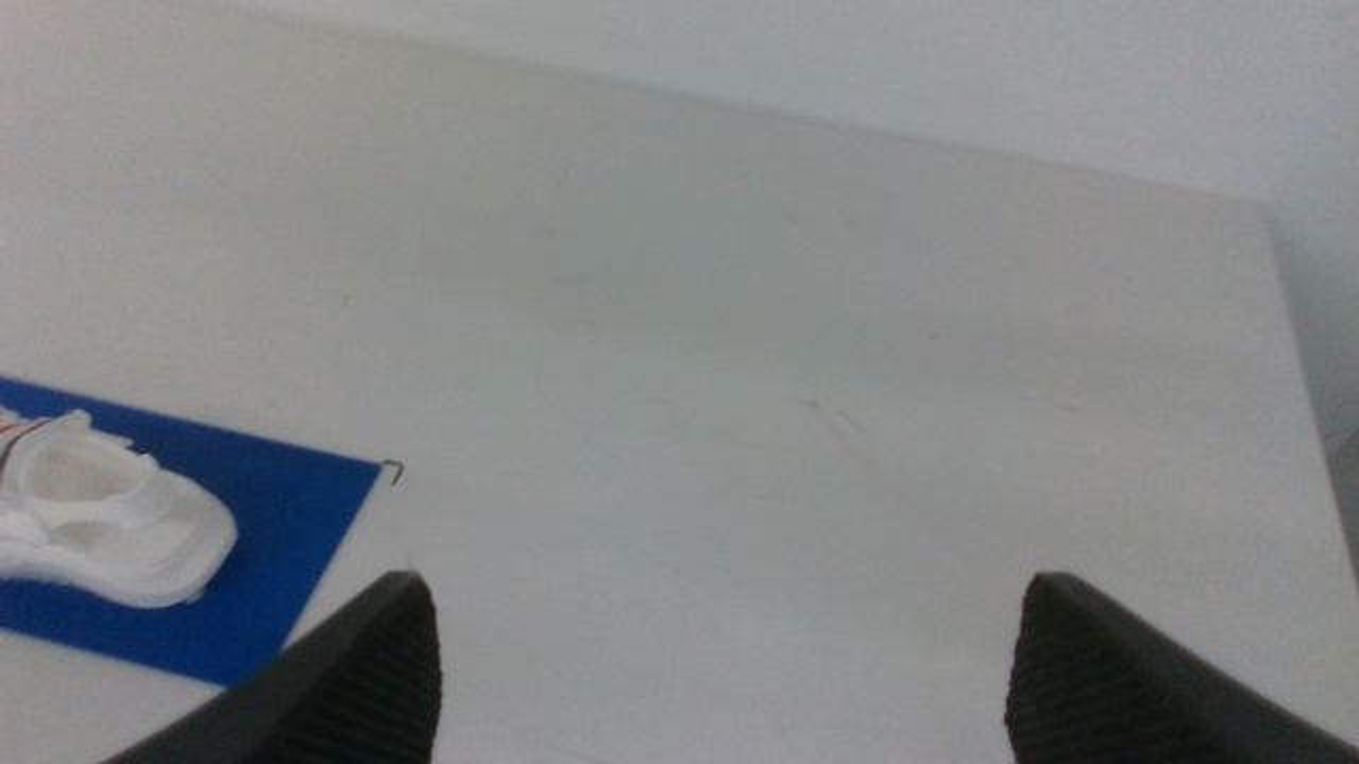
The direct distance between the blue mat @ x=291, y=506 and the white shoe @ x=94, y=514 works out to three inches.
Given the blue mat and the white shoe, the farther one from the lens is the blue mat.
